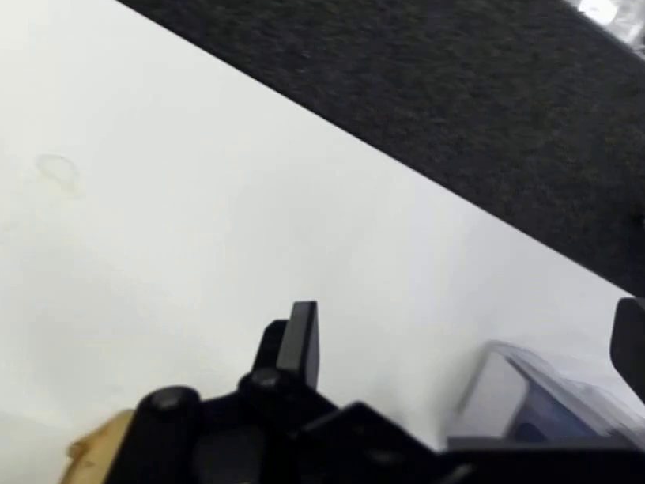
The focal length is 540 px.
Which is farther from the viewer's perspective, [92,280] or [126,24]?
[92,280]

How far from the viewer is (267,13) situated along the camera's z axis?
100.6cm

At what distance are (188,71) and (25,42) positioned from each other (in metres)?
0.084

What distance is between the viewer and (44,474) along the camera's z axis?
398mm

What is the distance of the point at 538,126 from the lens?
114.7 cm

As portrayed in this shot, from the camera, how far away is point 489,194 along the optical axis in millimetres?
1186

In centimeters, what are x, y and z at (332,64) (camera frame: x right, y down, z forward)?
(2.1, -34.2, 105.0)

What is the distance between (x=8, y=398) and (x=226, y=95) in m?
0.250

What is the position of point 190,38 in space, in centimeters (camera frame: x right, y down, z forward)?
(-23.7, -36.8, 100.4)

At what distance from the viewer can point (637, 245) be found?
128.2cm

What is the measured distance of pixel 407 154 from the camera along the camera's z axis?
1.129m

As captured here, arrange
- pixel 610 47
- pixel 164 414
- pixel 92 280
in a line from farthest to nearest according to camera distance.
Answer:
pixel 610 47
pixel 92 280
pixel 164 414

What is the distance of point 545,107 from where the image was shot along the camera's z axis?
1136 millimetres

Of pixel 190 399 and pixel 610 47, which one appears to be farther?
pixel 610 47

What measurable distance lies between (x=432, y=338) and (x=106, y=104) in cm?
27.0

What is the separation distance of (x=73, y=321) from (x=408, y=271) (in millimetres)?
225

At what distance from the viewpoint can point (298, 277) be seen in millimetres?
371

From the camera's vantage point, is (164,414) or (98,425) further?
(98,425)

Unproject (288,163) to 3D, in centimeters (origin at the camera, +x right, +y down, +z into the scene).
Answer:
(-2.1, -4.9, 34.3)

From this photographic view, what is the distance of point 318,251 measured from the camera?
0.367m

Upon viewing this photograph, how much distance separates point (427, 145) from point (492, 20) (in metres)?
0.270

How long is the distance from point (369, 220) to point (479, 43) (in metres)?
0.855

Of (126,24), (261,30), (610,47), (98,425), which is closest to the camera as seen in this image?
(126,24)
